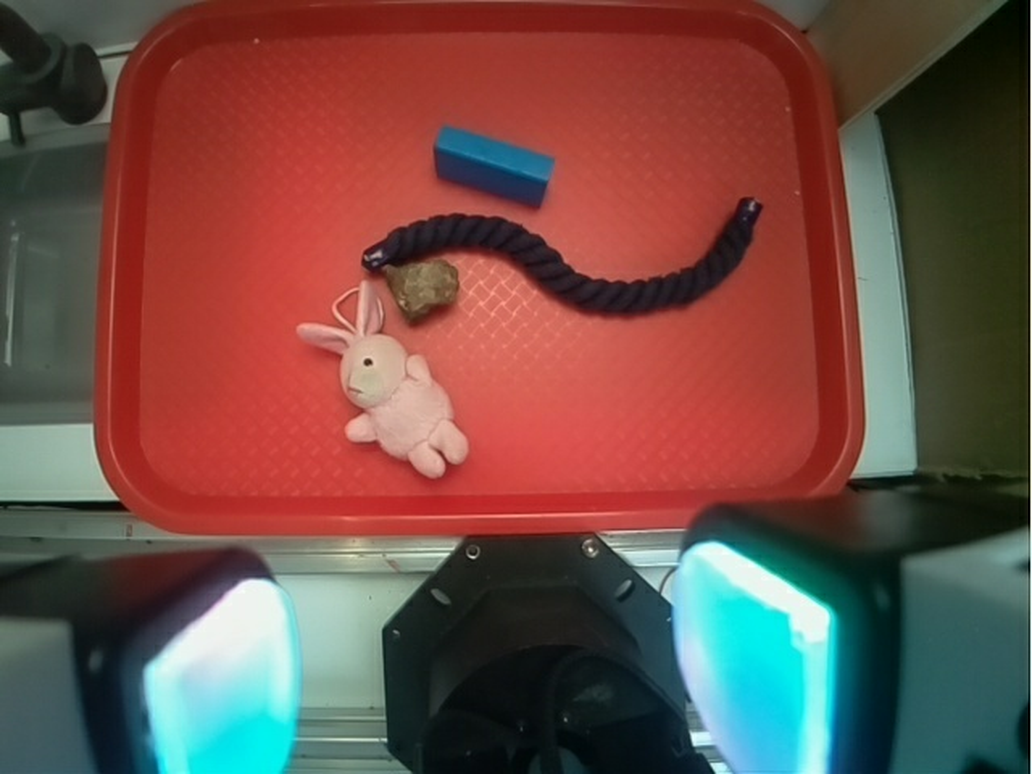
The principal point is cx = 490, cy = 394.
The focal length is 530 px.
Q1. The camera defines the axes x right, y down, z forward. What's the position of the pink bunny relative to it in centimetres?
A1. (-4.6, -0.3, 25.4)

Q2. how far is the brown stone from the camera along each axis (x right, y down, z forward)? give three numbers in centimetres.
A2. (-3.4, -5.3, 26.7)

